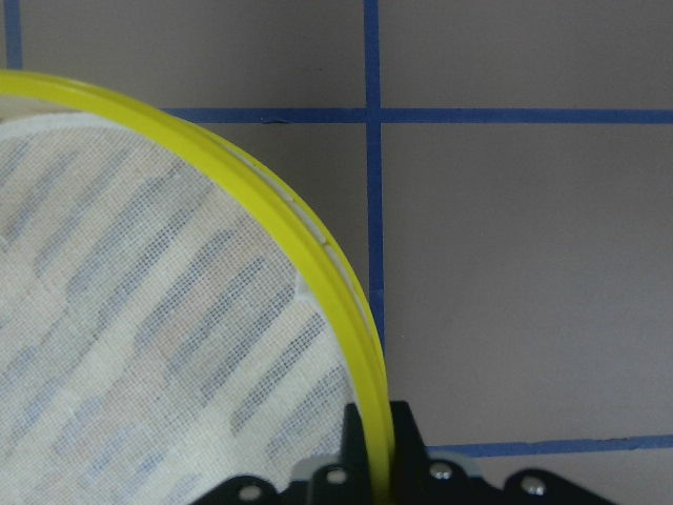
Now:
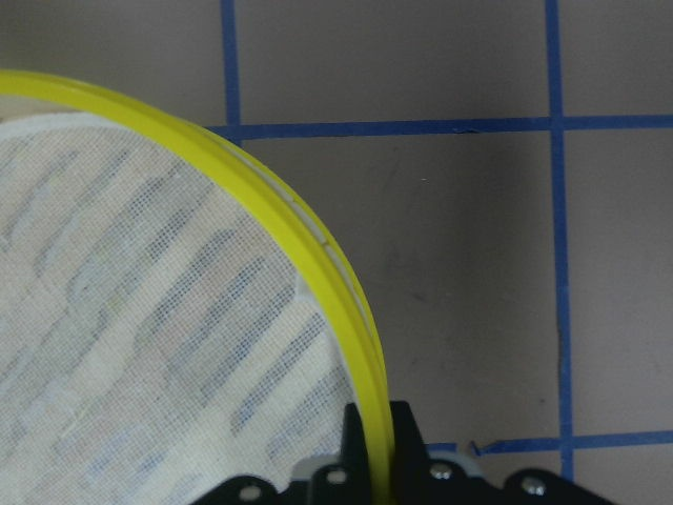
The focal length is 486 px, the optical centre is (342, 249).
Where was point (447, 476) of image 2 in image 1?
on the gripper
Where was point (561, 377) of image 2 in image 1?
hidden
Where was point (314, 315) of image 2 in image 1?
moved
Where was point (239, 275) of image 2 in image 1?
moved
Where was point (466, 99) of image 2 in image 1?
[274, 86]
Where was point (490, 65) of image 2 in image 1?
[301, 49]
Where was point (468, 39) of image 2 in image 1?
[277, 20]
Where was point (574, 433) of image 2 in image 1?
hidden
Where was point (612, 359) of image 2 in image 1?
[429, 368]
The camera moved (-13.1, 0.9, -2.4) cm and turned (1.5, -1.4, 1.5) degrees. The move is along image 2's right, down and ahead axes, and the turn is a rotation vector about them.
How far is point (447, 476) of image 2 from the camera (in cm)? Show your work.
Same point in image 1: it moves with the camera, so can't triangulate
Estimated depth ≈ 11.1 cm
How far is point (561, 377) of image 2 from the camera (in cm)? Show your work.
Same point in image 1: hidden, so can't triangulate
Estimated depth ≈ 36.5 cm
